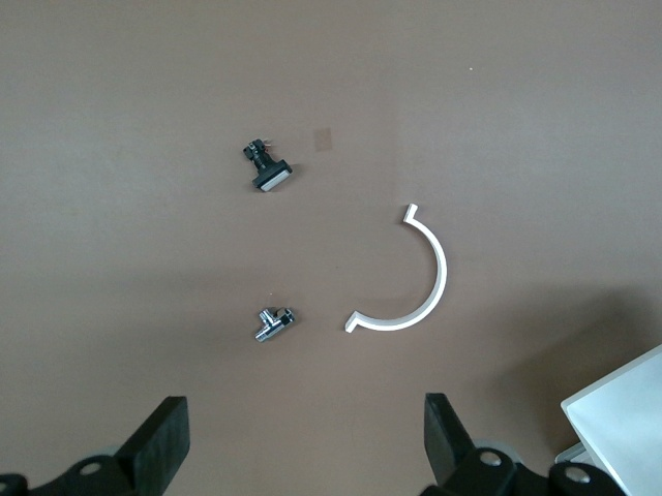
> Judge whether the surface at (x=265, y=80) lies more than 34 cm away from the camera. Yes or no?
Yes
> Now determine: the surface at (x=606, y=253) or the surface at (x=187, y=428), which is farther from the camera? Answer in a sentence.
Of the pair the surface at (x=606, y=253) and the surface at (x=187, y=428), the one farther out is the surface at (x=606, y=253).
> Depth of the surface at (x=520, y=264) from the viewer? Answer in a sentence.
The camera sees the surface at (x=520, y=264) at a depth of 55.2 cm.
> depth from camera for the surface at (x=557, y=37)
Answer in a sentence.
From where the picture was taken, the surface at (x=557, y=37) is about 51.7 cm away.
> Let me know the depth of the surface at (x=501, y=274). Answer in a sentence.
Along the camera's viewing axis, the surface at (x=501, y=274) is 55.4 cm out.
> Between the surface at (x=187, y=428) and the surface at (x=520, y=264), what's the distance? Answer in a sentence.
Measured in 3D, the distance from the surface at (x=187, y=428) to the surface at (x=520, y=264) is 51.0 cm.
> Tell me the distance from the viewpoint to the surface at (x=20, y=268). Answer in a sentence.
From the viewpoint of this photo, the surface at (x=20, y=268) is 56.9 cm away.
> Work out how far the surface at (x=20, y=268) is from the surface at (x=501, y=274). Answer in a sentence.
As the crow flies, the surface at (x=20, y=268) to the surface at (x=501, y=274) is 68.1 cm.
